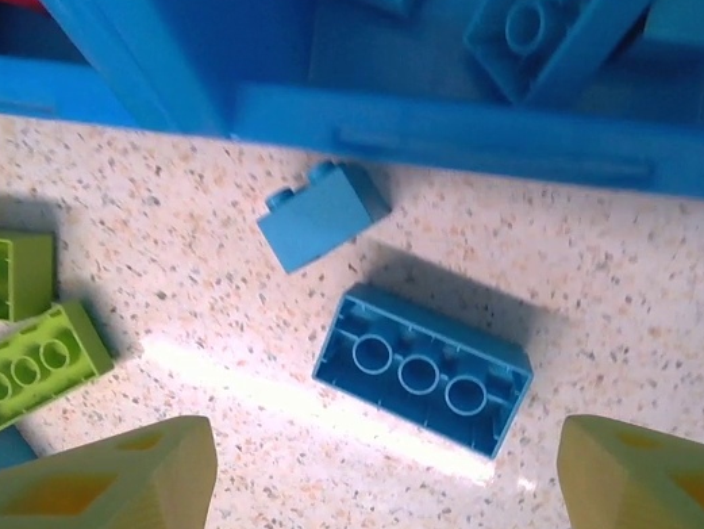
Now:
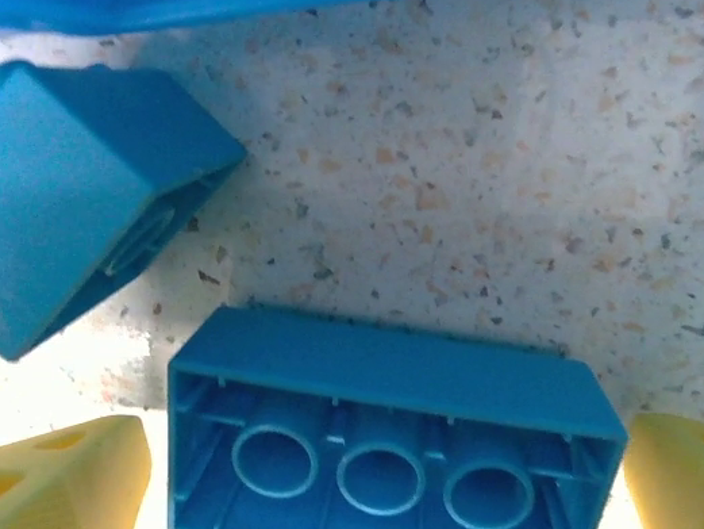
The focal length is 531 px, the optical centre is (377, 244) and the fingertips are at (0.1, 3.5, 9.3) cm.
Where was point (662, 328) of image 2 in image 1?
[570, 348]
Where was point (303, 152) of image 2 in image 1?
[417, 219]
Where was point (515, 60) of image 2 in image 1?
[522, 204]
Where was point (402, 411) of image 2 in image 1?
[437, 340]
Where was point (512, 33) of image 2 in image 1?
[524, 192]
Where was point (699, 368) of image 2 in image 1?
[586, 375]
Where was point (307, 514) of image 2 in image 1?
[376, 390]
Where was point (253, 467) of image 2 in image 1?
[360, 356]
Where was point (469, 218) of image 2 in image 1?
[486, 269]
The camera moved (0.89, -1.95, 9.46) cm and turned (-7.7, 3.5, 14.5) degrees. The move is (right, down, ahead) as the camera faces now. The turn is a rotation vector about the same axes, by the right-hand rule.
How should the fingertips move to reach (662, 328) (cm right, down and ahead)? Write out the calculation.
Same point in image 1: (570, 348)
Lens distortion: small
Corrected for the turn = (570, 348) rotated by (7.7, -3.5, -14.5) degrees = (543, 229)
Disparity in x = 543 − 662 = -119 px
Pixels from centre = 543 − 377 = 166 px
Depth = (focal length × move right − pixels from centre × move ahead) / disparity = (531 × 0.89 − 166 × 9.46) / (-119) = (472.59 − 1570.36) / (-119) = -1097.77 / (-119) = 9.2 cm
Right of the camera = (x − centre x) × depth / focal length = (662 − 377) × 9.2 / 531 = 4.9 cm
Down from the camera = (y − centre y) × depth / focal length = (328 − 244) × 9.2 / 531 = 1.5 cm
Offset = (right, down, depth) − fingertips = (4.9, 1.5, 9.2) − (0.1, 3.5, 9.3) = (4.8, -2.0, -0.1) cm
Between the fingers? maybe
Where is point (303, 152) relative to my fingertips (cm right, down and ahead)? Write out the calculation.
Same point in image 1: (417, 219)
Lens distortion: small
Corrected for the turn = (417, 219) rotated by (7.7, -3.5, -14.5) degrees = (368, 142)
Disparity in x = 368 − 303 = 65 px
Pixels from centre = 368 − 377 = -9 px
Depth = (focal length × move right − pixels from centre × move ahead) / disparity = (531 × 0.89 − (-9) × 9.46) / 65 = (472.59 − (-85.14)) / 65 = 557.73 / 65 = 8.6 cm
Right of the camera = (x − centre x) × depth / focal length = (303 − 377) × 8.6 / 531 = -1.2 cm
Down from the camera = (y − centre y) × depth / focal length = (152 − 244) × 8.6 / 531 = -1.5 cm
Offset = (right, down, depth) − fingertips = (-1.2, -1.5, 8.6) − (0.1, 3.5, 9.3) = (-1.3, -5.0, -0.7) cm
Between the fingers? no
